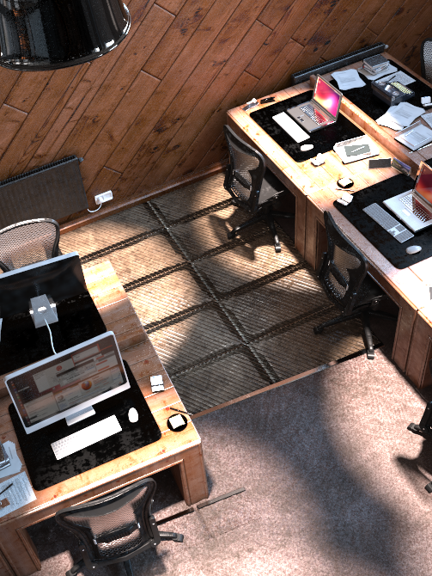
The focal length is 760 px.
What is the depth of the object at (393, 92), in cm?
679.3
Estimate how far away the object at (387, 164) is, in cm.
614.4
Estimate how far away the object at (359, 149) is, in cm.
635.3
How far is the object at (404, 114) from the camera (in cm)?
661.1
